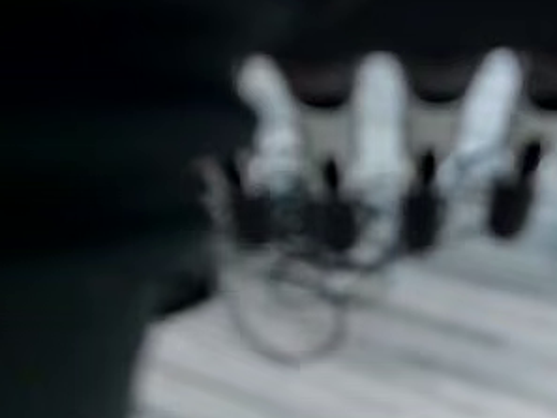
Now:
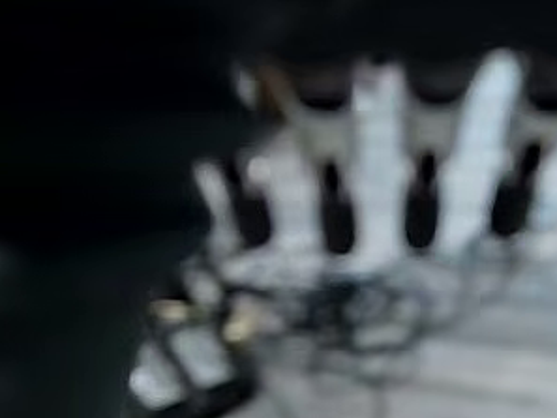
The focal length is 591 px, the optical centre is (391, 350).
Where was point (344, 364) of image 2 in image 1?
[308, 277]
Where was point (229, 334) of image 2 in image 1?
hidden
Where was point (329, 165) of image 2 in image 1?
on the gripper
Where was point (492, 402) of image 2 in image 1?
[455, 335]
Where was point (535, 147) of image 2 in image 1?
on the gripper
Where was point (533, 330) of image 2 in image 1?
[508, 269]
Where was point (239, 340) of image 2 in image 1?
hidden
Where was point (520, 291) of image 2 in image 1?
hidden
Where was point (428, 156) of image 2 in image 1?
on the gripper
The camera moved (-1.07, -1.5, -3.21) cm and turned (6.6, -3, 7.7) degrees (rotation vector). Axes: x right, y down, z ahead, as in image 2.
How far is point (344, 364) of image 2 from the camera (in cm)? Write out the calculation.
Match in image 1: (308, 277)
Lens distortion: small
With the camera's turn undone = (308, 277) rotated by (-6.6, 3, -7.7) degrees = (335, 355)
Disparity in x = 335 - 344 = -9 px, too small to triangulate
Depth by eye: about 96.9 cm
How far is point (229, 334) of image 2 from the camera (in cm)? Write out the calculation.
Match in image 1: hidden, so can't triangulate
Depth by eye: about 98.0 cm
